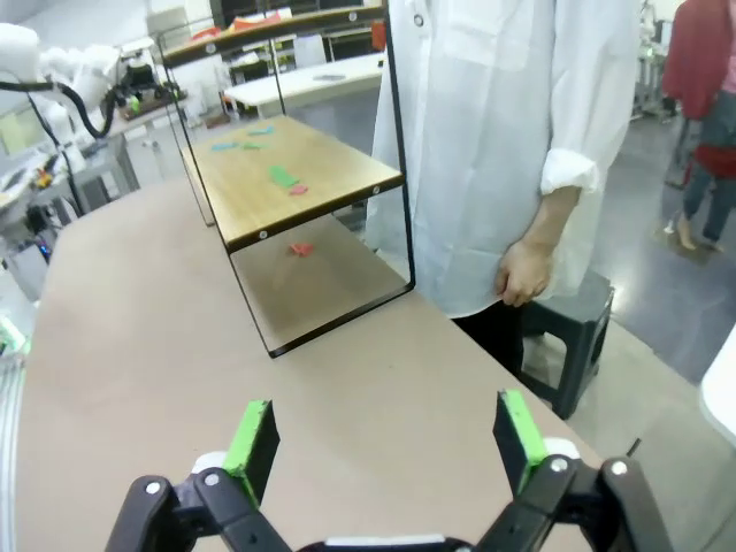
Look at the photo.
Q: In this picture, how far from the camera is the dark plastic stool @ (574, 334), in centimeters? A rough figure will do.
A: Approximately 106 centimeters.
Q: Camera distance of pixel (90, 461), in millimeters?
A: Roughly 373 millimeters from the viewpoint.
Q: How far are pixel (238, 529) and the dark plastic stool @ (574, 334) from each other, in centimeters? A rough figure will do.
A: I'd say 115 centimeters.
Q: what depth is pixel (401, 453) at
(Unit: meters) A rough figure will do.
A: I'd say 0.36 meters.
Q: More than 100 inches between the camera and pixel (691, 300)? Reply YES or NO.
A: NO.
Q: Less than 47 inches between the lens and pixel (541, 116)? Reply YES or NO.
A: YES.
